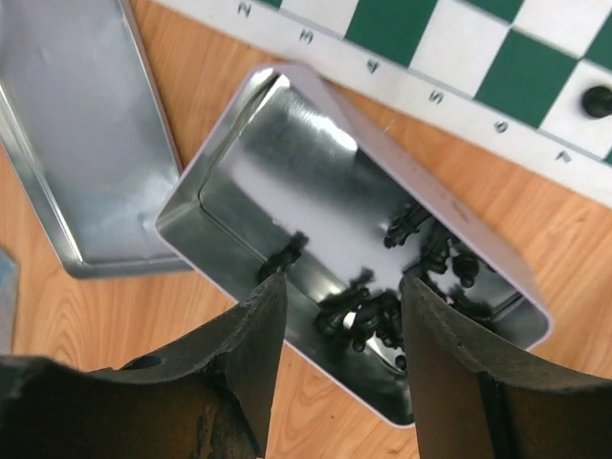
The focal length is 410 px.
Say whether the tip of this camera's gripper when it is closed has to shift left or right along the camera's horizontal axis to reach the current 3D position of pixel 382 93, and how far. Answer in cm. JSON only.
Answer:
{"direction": "right", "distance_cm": 2.6}

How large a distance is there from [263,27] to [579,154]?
178 millimetres

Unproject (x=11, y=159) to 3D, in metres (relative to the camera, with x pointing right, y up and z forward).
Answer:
(-0.194, 0.046, 0.293)

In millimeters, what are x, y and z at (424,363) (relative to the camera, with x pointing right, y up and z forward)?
(30, -34, 101)

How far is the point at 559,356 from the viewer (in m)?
0.25

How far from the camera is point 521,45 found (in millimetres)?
190

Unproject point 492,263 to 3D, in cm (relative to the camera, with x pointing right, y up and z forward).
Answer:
(8.8, -1.6, 18.6)

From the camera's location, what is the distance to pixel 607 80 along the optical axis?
0.18 m

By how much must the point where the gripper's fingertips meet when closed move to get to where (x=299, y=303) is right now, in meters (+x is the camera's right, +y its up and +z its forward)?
(-0.017, -0.029, 0.122)

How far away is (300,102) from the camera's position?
0.23 m

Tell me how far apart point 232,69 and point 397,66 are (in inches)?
3.63

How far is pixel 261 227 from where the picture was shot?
10.59 inches

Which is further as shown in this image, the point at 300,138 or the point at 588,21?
the point at 300,138

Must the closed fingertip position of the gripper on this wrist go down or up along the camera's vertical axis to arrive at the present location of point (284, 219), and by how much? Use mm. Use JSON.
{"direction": "up", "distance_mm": 25}

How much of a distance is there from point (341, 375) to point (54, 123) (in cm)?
24.3

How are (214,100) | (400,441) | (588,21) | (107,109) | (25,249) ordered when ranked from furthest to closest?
(25,249)
(400,441)
(107,109)
(214,100)
(588,21)

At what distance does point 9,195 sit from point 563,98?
367 mm

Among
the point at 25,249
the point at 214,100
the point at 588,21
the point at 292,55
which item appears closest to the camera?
the point at 588,21

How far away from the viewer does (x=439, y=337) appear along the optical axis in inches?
3.45

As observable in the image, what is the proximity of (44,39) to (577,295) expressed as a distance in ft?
1.15

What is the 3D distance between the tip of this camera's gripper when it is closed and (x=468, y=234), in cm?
7.9

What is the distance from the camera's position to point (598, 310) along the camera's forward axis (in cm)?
22.8

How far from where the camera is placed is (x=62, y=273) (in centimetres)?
33.6

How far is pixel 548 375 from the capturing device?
0.202 ft

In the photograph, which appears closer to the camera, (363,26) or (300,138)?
(363,26)

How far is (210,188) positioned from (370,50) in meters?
0.13

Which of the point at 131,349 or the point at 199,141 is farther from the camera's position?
the point at 131,349
